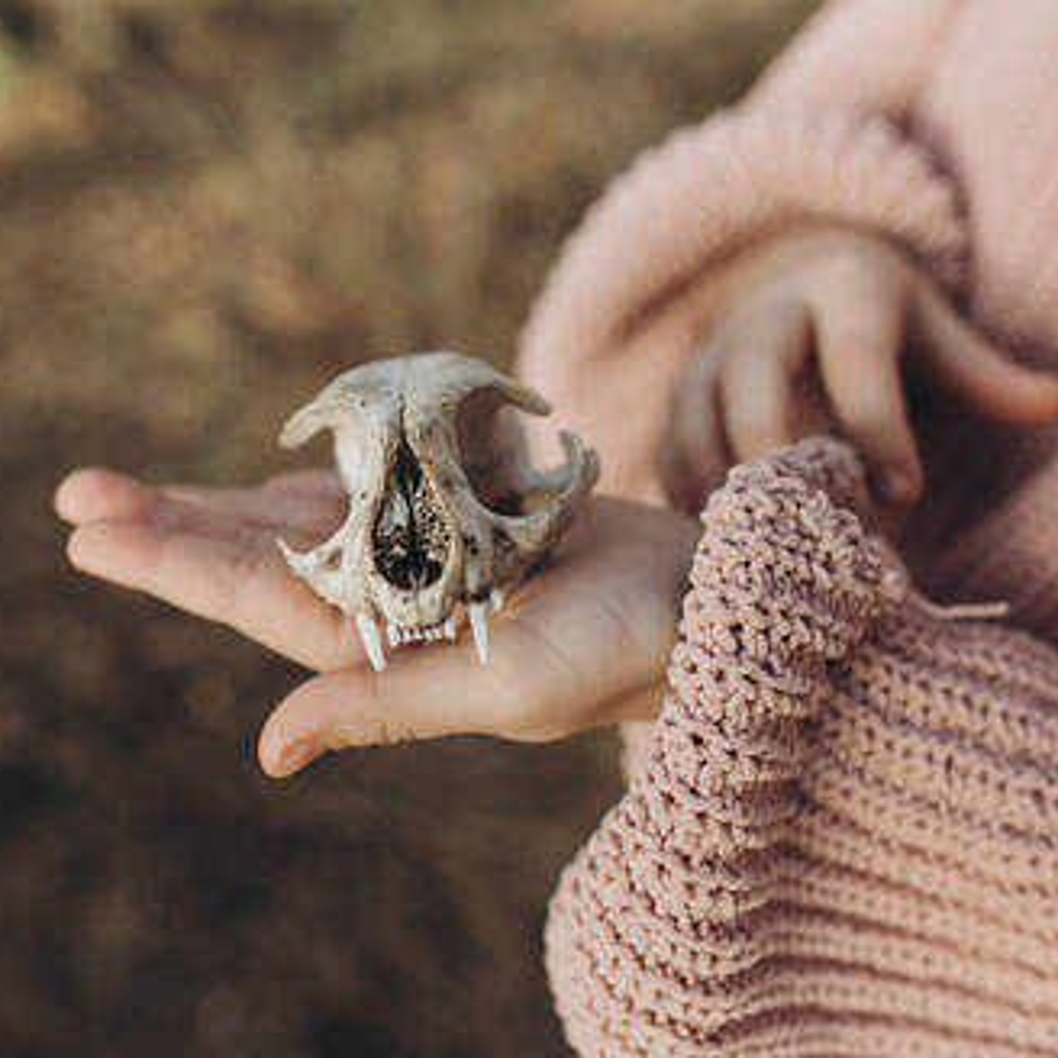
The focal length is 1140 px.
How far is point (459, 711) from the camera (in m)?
0.20
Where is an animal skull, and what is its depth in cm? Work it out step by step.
Location: (433, 498)
Endpoints: (382, 669), (459, 356)
Apparent span = √((459 - 382)² + (669 - 356)²) = 322 px
Physical span ≈ 6.0 cm
Depth = focal length × physical span / apparent span = 1140 × 6.0 / 322 = 21.2 cm
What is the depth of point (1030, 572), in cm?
25.4
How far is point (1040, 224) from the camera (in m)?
0.28
